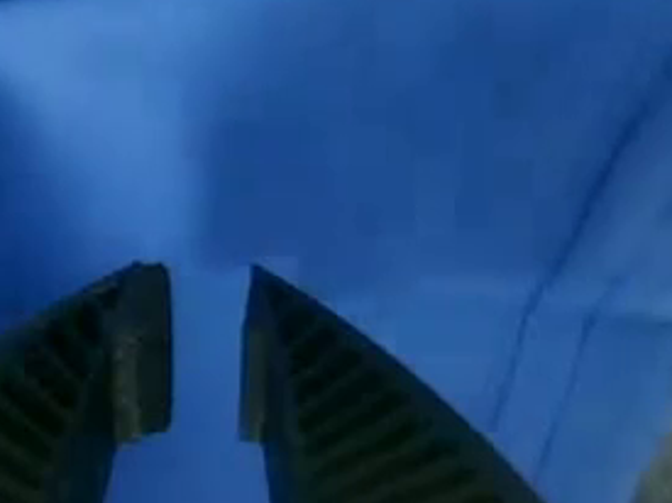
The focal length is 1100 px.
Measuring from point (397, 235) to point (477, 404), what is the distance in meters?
0.030

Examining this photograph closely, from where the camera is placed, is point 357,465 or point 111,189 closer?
point 357,465

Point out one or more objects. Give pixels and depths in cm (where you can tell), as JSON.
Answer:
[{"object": "blue cloth", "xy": [172, 23], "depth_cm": 12.5}, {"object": "blue hem", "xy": [641, 174]}]

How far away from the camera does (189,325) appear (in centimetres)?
14.8

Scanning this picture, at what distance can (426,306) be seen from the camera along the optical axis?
151mm

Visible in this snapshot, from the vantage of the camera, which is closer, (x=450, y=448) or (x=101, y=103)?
(x=450, y=448)

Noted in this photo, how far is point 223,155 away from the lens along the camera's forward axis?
0.134 m

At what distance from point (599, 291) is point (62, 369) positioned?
7.3 cm

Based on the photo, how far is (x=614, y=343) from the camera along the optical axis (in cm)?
15.4

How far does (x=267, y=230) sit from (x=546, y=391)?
0.046 metres

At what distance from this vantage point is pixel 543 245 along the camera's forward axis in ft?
0.478

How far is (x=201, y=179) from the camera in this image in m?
0.136

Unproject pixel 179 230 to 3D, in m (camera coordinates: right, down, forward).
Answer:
(-0.020, -0.003, 0.140)

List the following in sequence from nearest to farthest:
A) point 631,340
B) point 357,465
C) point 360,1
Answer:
point 357,465
point 360,1
point 631,340

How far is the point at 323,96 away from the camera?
131mm

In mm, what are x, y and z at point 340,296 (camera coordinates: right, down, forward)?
(1, 6, 150)

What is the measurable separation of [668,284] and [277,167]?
53mm

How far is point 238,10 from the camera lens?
0.124m
